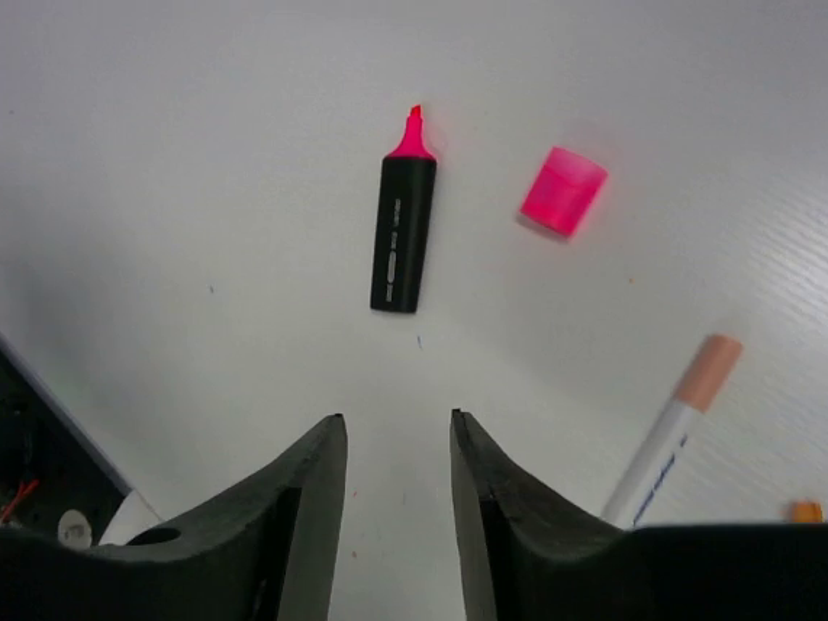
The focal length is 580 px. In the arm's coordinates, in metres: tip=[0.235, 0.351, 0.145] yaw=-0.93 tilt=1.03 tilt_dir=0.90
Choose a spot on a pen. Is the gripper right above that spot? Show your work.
Pen: pixel (667, 434)
Where the gripper would land: (511, 420)
Gap right in the image: about 0.064 m
Gap up in the image: about -0.006 m
Image right, in the arm's axes = (cos(yaw), sin(yaw)) = (cos(-0.93), sin(-0.93)) = (0.598, -0.802)
Image up, in the arm's axes = (-sin(yaw), cos(yaw)) = (0.802, 0.598)
Move = gap right * image right + gap up * image up = 0.064 * (0.598, -0.802) + (-0.006) * (0.802, 0.598) = (0.033, -0.055) m
Goal = tip + move = (0.235, 0.351) + (0.033, -0.055) = (0.268, 0.296) m
Distance to move = sqrt(0.033^2 + (-0.055)^2) = 0.064 m
Lined up (within 0.02 m)? 0.064 >= 0.02, so no
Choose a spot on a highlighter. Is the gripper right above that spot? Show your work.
Highlighter: pixel (400, 232)
Where the gripper would land: (511, 420)
Gap right in the image: about -0.046 m
Gap up in the image: about 0.088 m
Image right, in the arm's axes = (cos(yaw), sin(yaw)) = (cos(-0.93), sin(-0.93)) = (0.598, -0.802)
Image up, in the arm's axes = (-sin(yaw), cos(yaw)) = (0.802, 0.598)
Move = gap right * image right + gap up * image up = -0.046 * (0.598, -0.802) + 0.088 * (0.802, 0.598) = (0.043, 0.090) m
Goal = tip + move = (0.235, 0.351) + (0.043, 0.090) = (0.278, 0.441) m
Distance to move = sqrt(0.043^2 + 0.090^2) = 0.100 m
Lined up (within 0.02 m)? 0.100 >= 0.02, so no
